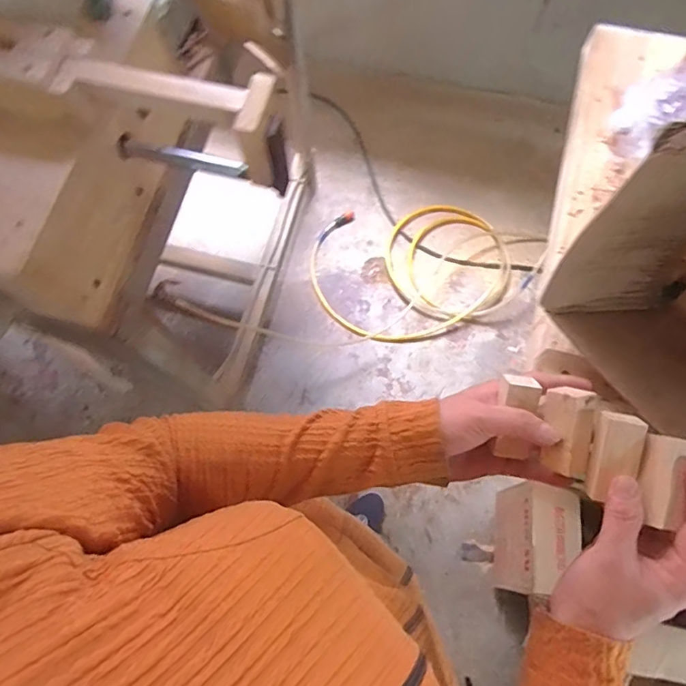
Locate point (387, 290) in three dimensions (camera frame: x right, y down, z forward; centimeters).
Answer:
(13.7, -16.2, 150.5)

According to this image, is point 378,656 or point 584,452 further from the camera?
point 584,452

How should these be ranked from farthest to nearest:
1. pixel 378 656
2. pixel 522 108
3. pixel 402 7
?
pixel 522 108
pixel 402 7
pixel 378 656

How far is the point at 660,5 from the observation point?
1.50 meters

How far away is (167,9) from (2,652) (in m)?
0.77

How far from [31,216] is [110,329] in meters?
0.17

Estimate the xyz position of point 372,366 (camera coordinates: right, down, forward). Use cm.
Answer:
(8.7, 6.9, 143.8)

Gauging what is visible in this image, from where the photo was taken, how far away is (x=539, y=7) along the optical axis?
4.685ft

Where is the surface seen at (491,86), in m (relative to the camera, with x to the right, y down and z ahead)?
(0.479, -0.827, 1.588)

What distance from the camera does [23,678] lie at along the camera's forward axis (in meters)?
0.16

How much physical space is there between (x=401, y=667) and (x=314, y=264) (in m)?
1.35

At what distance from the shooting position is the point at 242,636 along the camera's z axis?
0.670 feet

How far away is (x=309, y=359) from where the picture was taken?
4.767 feet

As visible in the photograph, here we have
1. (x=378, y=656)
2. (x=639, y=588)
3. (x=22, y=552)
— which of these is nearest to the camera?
(x=22, y=552)

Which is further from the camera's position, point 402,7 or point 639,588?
point 402,7

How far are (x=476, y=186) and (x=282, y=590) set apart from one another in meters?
1.65

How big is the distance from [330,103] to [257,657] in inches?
64.83

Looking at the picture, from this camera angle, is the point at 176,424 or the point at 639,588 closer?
the point at 639,588

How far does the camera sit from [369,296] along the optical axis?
1502 millimetres

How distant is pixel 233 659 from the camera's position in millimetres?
196

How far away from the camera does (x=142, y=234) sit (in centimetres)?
64.4

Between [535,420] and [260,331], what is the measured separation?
1.02 m

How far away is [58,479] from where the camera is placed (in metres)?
0.25
